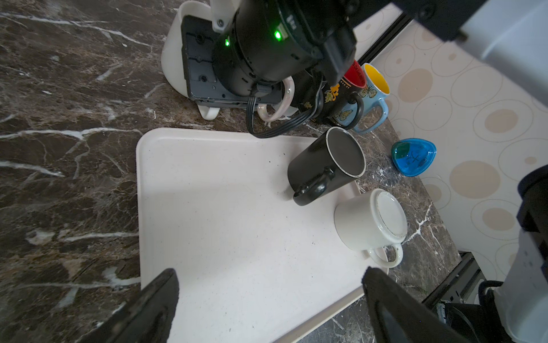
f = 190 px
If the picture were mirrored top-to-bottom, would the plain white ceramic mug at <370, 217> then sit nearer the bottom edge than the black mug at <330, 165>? no
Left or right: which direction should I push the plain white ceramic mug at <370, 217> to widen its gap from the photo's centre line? right
